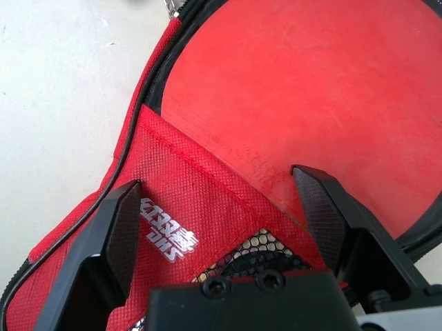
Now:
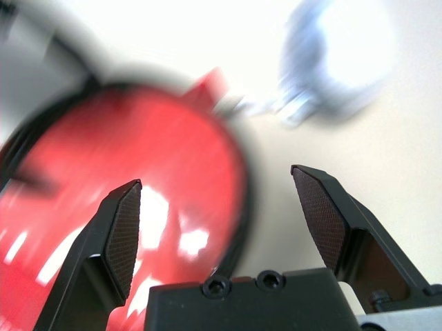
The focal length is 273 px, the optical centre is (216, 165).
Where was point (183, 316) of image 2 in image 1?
on the gripper
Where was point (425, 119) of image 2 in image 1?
out of view
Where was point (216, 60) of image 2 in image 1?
out of view
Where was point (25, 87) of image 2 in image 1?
out of view
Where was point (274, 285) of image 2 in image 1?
on the gripper
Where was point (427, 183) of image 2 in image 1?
out of view
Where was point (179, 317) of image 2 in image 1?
on the gripper
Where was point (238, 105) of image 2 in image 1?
out of view
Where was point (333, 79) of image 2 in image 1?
out of view
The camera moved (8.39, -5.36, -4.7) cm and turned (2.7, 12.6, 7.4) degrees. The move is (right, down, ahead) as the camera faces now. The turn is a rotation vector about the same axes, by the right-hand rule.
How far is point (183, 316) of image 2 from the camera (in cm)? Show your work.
In image 1: it moves with the camera, so can't triangulate
Depth by eye ≈ 5.9 cm
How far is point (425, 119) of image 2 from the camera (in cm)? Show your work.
In image 1: out of view, so can't triangulate
Depth by eye ≈ 23.1 cm
